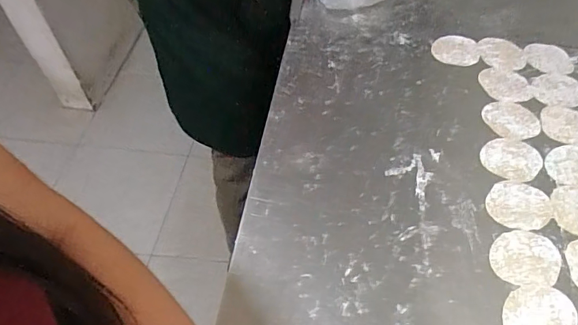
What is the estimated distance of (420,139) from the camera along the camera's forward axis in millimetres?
651

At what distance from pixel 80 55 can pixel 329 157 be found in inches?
52.72

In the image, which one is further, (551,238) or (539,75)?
(539,75)

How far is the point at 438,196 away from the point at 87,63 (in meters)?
1.482

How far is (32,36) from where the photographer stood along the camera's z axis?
1.646 metres

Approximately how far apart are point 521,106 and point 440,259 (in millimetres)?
313

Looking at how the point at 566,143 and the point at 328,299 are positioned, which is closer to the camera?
the point at 328,299

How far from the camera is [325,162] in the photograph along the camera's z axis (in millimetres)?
639

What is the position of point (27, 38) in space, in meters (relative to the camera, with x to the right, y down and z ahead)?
(-0.839, -0.402, 1.659)

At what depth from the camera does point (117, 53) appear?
168.8 centimetres

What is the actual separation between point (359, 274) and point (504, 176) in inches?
10.13

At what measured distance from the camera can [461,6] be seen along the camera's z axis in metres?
0.855

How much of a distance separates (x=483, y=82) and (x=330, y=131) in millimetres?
275

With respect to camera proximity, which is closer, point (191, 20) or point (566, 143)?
point (566, 143)

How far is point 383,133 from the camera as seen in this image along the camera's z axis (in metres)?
0.659

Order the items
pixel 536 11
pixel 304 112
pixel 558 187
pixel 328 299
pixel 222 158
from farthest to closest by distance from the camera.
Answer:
pixel 222 158 > pixel 536 11 > pixel 304 112 > pixel 558 187 > pixel 328 299

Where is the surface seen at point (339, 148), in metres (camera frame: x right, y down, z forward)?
(0.075, -0.020, 0.650)

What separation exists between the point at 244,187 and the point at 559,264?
743 millimetres

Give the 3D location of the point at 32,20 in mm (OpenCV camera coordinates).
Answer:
(-798, -448, 1605)

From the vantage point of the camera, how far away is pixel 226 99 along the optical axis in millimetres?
1010

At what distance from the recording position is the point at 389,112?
2.249 ft

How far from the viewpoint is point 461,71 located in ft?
2.410

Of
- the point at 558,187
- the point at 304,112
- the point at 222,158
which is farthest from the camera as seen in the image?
the point at 222,158
